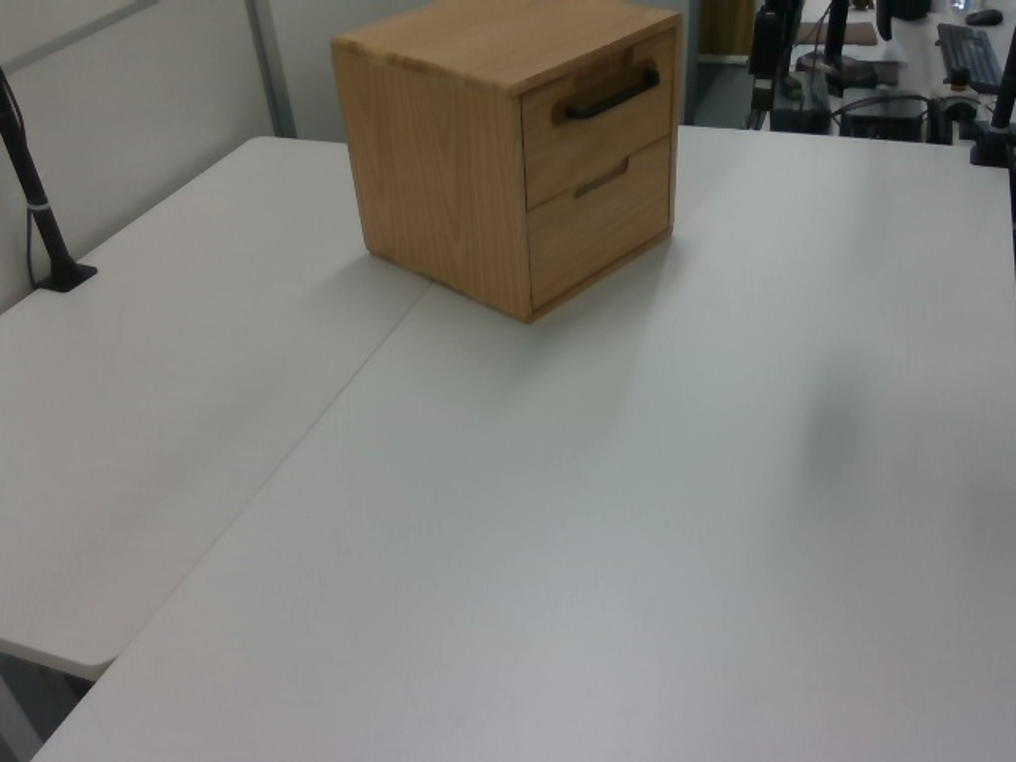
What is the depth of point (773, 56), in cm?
93.8
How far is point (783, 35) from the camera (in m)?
0.969
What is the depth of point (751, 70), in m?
0.953
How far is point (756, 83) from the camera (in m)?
0.977
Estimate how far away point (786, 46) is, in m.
0.960
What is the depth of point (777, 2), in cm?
94.0
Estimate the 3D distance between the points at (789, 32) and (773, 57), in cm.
4.3
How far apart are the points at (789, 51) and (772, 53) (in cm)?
12.3
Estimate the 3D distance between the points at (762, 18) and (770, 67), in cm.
4.7
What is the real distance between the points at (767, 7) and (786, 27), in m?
0.031
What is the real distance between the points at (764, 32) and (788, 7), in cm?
4.8
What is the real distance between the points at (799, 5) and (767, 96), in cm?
9.5
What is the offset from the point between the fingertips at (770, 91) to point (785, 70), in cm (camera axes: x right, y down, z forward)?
2.2, -3.0, 2.4
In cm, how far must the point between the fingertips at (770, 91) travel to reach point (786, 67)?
4.5
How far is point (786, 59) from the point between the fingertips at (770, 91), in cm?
4.8
